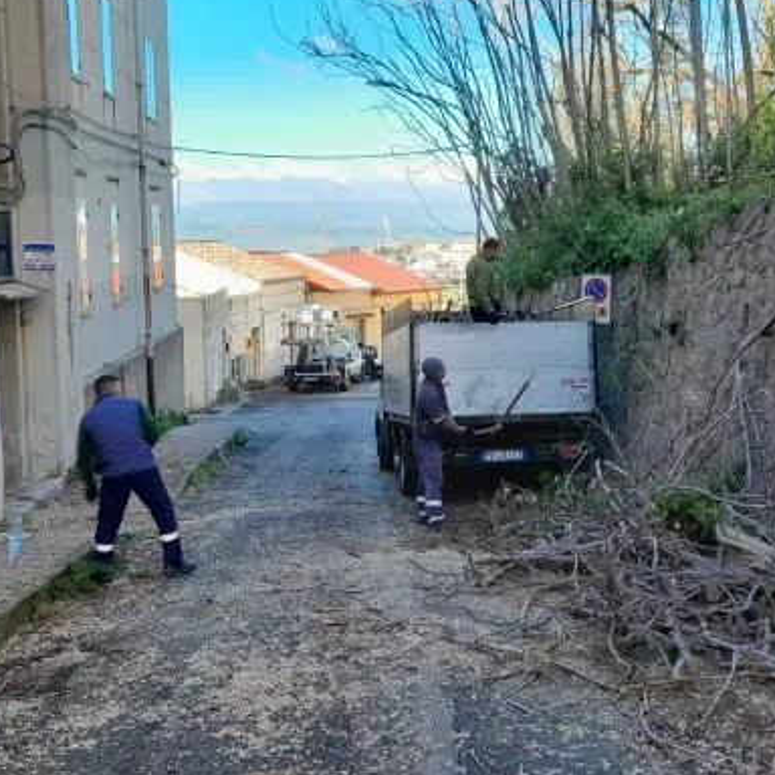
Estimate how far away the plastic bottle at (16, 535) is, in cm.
837.5
